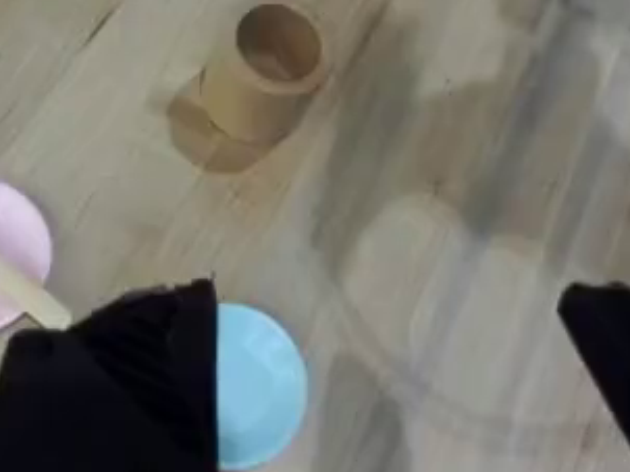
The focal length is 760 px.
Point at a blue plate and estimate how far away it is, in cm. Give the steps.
Location: (258, 360)
Endpoints: (261, 312), (261, 462)
Size in pixels = 462 - 312 = 150 px
True size ~ 7.1 cm
Distance = focal length * true size / size in pixels = 760 * 7.1 / 150 = 36.0 cm
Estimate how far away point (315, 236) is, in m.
0.41
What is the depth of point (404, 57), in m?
0.45
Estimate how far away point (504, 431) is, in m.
0.39
